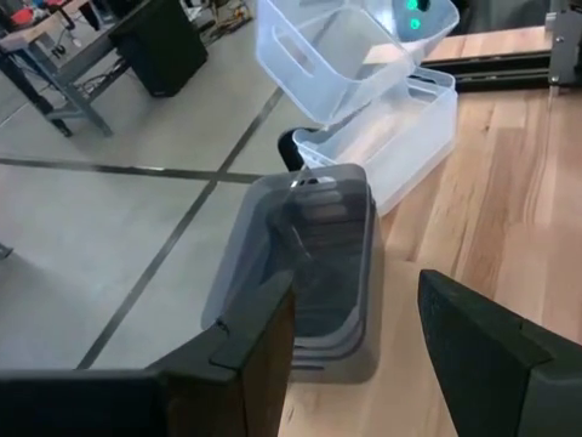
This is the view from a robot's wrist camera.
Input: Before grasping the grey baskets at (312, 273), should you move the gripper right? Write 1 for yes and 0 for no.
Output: 0
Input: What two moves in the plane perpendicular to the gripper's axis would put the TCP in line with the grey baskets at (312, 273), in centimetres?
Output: left by 2.9 cm, down by 17.0 cm
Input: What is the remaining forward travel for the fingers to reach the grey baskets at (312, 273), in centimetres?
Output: 33.7 cm
